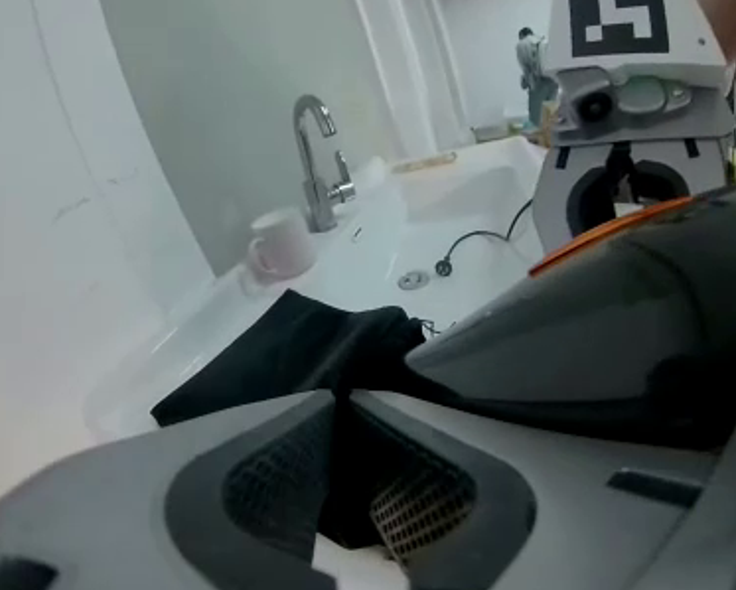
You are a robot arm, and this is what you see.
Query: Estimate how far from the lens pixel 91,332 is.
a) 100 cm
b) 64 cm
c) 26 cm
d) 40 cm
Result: c
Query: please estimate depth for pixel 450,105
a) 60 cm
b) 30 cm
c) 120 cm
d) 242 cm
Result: d
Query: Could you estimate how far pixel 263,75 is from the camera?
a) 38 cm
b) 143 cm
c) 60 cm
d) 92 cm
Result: c
